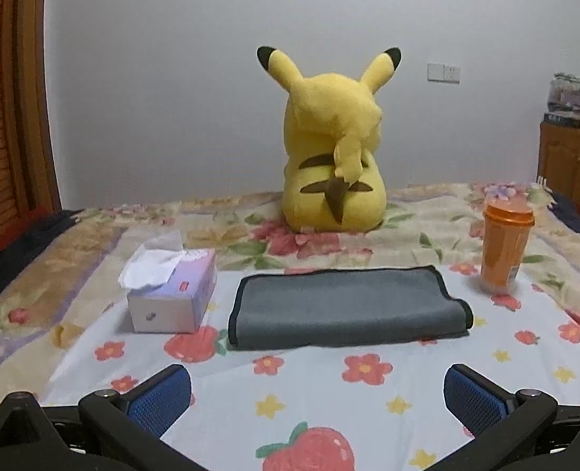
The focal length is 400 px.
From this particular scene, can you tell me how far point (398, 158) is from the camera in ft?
6.004

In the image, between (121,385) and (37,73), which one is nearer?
(121,385)

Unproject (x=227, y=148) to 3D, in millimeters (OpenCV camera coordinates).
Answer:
(-294, -409, 1799)

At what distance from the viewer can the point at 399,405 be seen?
1.120 feet

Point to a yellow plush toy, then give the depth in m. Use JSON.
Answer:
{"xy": [335, 149], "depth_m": 0.787}

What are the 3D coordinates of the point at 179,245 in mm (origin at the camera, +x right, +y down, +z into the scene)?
(-165, 13, 575)

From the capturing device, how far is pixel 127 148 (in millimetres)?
1782

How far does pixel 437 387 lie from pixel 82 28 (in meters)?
2.073

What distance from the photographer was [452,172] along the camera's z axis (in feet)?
6.071

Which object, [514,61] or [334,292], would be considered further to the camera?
[514,61]

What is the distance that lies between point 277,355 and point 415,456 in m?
0.196

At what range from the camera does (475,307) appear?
19.93 inches

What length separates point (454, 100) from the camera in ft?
5.662

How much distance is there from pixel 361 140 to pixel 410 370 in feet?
1.704

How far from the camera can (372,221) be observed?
2.785 feet

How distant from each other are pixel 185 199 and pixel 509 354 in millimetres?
1692

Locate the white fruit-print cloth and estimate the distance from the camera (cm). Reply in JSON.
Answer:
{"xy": [317, 403], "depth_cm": 35.2}

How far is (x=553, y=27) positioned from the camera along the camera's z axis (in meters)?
1.540

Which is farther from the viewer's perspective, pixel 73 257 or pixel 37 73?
pixel 37 73

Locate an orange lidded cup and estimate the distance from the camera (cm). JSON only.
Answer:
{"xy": [505, 247], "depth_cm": 51.0}

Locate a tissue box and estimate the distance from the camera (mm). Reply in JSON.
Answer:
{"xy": [171, 292], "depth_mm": 467}
